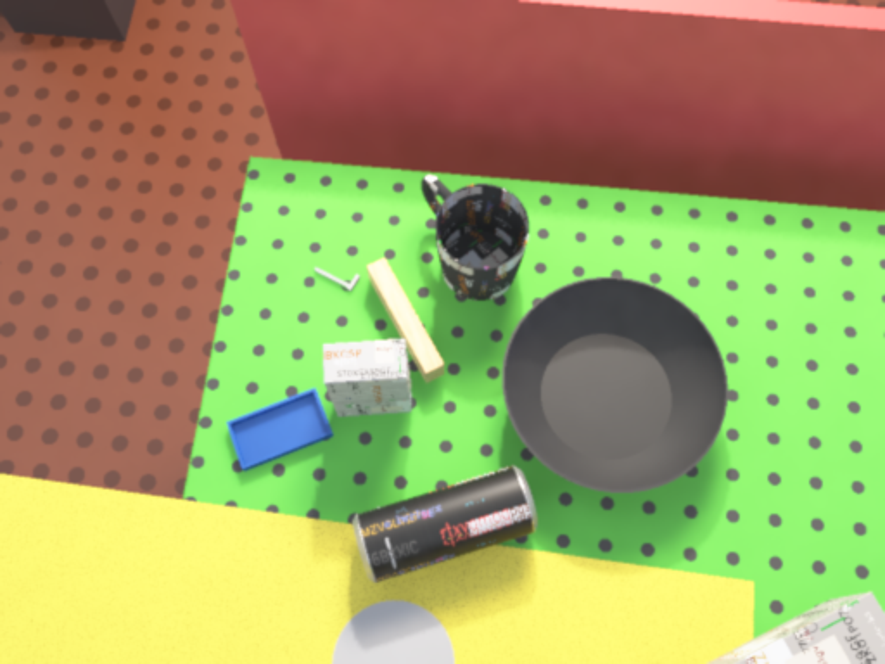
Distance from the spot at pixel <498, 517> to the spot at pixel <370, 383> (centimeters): 13.8
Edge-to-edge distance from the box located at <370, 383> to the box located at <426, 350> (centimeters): 1.0
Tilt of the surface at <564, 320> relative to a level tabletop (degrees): 46
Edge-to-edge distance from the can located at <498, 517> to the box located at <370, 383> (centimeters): 7.3
